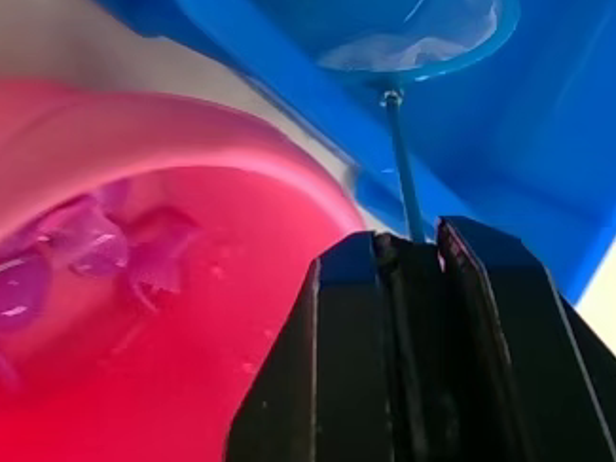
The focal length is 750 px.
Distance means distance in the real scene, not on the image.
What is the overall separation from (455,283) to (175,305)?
0.137m

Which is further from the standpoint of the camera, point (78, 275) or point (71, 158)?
point (78, 275)

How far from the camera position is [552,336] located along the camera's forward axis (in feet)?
0.212

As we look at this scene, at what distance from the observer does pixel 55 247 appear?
0.618 ft

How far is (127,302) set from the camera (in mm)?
205

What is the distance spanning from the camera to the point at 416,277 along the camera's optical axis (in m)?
0.079

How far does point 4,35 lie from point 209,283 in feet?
0.254

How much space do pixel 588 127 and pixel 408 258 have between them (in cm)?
19.9

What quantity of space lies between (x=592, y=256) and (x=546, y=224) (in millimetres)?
19

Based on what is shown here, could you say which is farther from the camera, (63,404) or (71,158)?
(63,404)

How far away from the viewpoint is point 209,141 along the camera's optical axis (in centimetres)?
12.6

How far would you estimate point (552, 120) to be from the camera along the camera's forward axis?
26.5 centimetres

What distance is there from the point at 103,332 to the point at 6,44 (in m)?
0.077

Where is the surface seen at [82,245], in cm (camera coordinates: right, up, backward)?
(-5.6, -0.3, -19.2)

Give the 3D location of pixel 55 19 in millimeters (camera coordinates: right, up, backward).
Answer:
(-60, 51, -180)

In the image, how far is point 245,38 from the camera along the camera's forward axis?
5.17 inches

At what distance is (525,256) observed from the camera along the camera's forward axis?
7.4 cm

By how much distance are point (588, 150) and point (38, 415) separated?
0.191m

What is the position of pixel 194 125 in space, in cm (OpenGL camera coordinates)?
(-1.9, 1.8, -12.8)

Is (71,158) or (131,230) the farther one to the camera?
(131,230)

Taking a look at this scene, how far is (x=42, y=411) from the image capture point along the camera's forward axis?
0.634 ft
